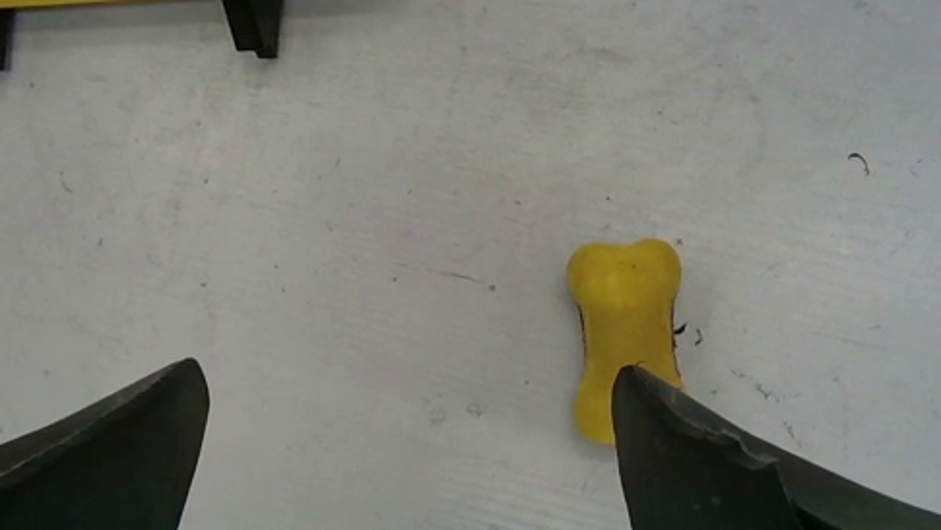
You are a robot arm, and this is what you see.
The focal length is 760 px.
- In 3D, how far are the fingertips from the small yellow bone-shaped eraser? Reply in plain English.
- 14.2 cm.
